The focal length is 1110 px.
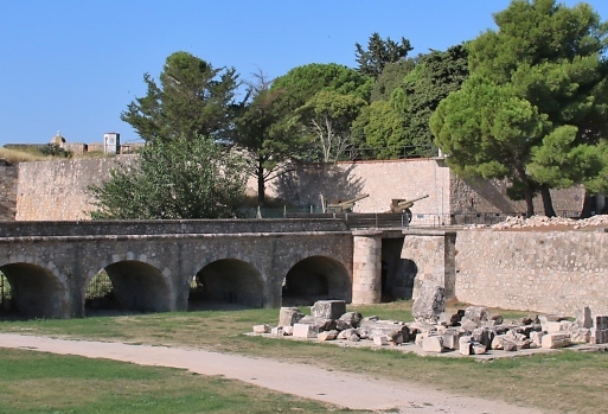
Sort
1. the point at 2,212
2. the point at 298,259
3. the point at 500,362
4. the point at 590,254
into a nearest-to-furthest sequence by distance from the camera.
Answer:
the point at 500,362
the point at 590,254
the point at 298,259
the point at 2,212

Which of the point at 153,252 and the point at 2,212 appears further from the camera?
the point at 2,212

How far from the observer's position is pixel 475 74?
37.9 metres

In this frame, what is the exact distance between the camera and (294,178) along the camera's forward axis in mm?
41401

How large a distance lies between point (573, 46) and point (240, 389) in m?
24.8

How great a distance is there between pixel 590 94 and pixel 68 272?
61.8 feet

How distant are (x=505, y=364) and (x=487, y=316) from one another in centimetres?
495

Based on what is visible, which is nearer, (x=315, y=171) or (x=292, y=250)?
(x=292, y=250)

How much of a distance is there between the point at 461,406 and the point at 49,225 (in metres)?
14.7

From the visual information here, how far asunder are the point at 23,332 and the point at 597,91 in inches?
865

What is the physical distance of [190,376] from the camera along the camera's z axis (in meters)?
17.6

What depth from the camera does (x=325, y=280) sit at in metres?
35.3

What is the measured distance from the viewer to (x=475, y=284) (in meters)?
31.5

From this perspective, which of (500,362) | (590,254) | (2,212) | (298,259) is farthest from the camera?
(2,212)

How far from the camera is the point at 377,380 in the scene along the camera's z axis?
17858 millimetres

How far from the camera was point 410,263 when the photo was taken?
1340 inches

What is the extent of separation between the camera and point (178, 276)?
29900mm

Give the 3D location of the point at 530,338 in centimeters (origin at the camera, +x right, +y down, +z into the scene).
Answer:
(424, 249, 2134)

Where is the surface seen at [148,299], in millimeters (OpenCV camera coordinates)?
(-4354, 2592, 30795)

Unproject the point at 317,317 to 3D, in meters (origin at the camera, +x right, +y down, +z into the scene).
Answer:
(0.26, 2.34, 23.65)

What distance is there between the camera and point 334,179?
4040 cm

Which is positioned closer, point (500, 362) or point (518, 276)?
point (500, 362)

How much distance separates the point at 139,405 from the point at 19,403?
5.17ft
